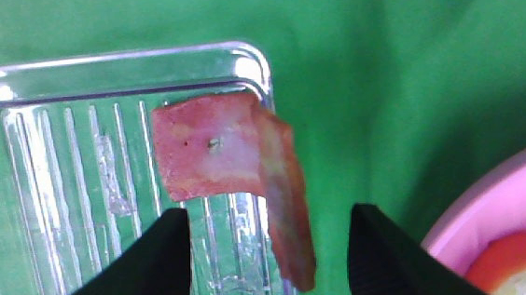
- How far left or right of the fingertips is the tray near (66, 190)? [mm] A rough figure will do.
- Left: 89 mm
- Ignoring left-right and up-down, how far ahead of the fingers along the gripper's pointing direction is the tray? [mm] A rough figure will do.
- 83 mm
